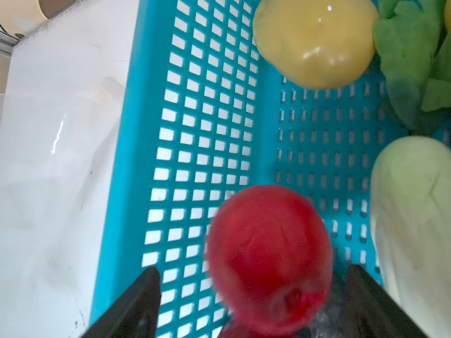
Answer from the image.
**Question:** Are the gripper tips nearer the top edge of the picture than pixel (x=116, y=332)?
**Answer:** Yep.

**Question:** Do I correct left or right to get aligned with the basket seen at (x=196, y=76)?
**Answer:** That's left.

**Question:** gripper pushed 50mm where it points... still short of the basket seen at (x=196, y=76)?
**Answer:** Yep

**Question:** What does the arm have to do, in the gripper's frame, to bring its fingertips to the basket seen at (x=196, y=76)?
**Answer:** Shift 34mm left, 49mm up and 98mm forward.

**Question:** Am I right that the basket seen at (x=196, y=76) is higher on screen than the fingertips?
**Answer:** Yep.

